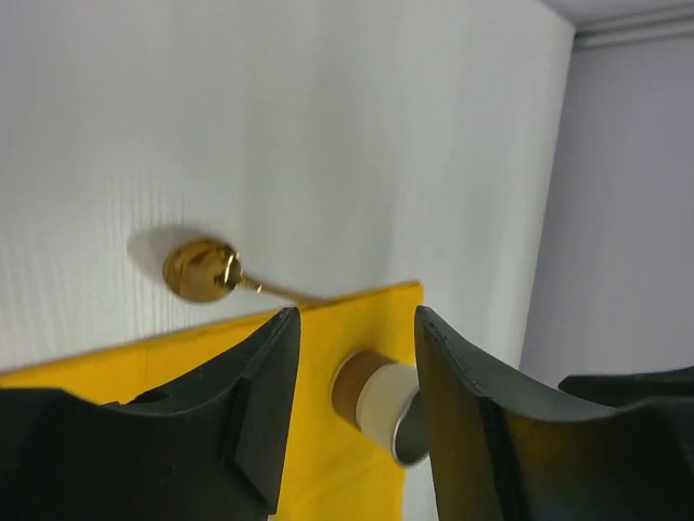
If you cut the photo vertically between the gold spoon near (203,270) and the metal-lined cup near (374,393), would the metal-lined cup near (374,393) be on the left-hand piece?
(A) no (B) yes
A
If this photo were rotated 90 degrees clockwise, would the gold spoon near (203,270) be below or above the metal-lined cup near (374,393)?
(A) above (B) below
A
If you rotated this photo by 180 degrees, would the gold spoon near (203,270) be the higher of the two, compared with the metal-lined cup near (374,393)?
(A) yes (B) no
B
